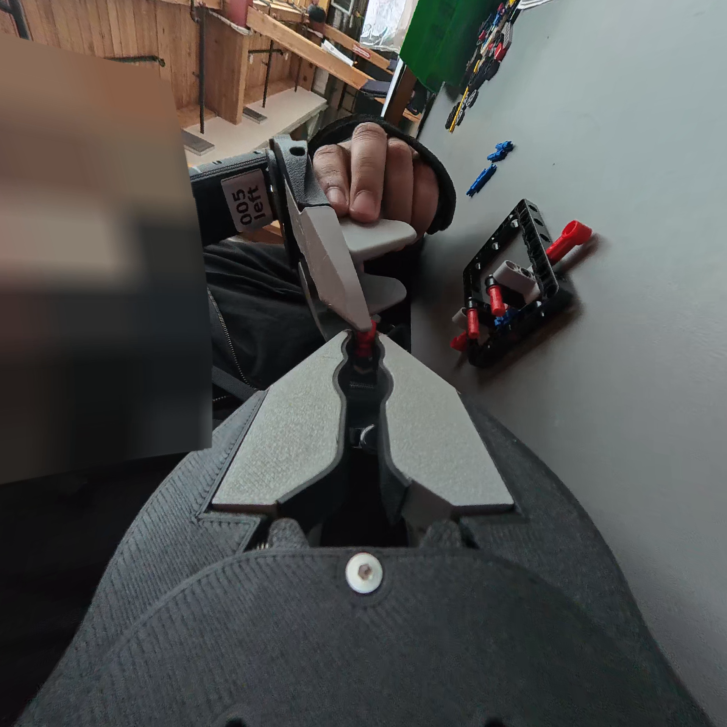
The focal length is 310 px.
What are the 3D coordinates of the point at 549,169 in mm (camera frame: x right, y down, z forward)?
(105, -110, 173)

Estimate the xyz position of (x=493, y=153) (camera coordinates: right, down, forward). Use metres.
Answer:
(0.110, -0.179, 0.260)

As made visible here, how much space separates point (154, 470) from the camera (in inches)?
9.87

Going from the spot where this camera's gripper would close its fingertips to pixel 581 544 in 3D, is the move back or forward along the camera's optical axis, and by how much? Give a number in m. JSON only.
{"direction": "back", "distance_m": 0.095}

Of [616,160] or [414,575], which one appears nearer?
[414,575]

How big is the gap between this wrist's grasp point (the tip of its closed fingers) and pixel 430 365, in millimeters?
95

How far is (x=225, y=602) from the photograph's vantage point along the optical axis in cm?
4.6

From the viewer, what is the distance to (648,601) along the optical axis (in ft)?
0.240

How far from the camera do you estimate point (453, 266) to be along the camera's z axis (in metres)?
0.254

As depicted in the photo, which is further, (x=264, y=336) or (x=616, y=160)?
(x=264, y=336)

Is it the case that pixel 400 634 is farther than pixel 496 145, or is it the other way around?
pixel 496 145

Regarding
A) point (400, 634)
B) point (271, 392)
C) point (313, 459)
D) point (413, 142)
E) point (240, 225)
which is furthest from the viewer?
point (240, 225)

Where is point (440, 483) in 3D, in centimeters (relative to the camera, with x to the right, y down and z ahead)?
(1.7, 2.7, 6.8)

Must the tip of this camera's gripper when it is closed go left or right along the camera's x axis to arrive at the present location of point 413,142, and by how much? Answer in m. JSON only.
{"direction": "right", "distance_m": 0.032}

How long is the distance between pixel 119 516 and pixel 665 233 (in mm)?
354

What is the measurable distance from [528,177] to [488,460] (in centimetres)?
19.8

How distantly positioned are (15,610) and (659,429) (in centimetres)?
35.3

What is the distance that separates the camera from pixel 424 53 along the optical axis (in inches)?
17.87

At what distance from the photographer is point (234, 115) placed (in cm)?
447.4

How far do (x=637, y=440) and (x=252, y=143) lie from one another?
5584 millimetres

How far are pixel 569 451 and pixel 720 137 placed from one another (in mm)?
107

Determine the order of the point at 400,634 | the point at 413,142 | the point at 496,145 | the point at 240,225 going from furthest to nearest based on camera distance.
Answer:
1. the point at 496,145
2. the point at 240,225
3. the point at 413,142
4. the point at 400,634

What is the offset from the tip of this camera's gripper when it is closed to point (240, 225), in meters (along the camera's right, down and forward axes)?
(-0.089, -0.086, 0.068)

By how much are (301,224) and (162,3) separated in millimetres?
5235

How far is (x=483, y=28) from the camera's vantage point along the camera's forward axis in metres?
0.404

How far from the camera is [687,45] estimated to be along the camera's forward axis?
11.6 cm

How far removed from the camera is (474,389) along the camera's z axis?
16.8 centimetres
